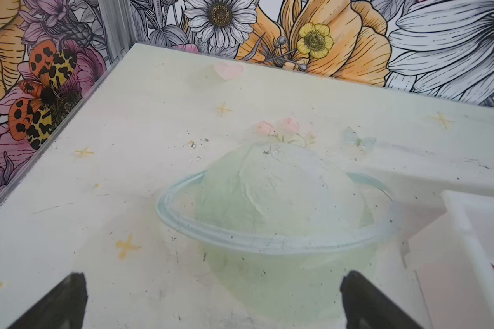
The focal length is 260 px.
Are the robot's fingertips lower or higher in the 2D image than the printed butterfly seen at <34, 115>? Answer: lower
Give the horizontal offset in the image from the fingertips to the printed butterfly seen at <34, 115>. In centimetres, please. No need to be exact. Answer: 25 left
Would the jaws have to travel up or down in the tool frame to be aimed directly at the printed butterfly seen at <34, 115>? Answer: down
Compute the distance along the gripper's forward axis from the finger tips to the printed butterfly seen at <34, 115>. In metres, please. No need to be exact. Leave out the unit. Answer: 0.28
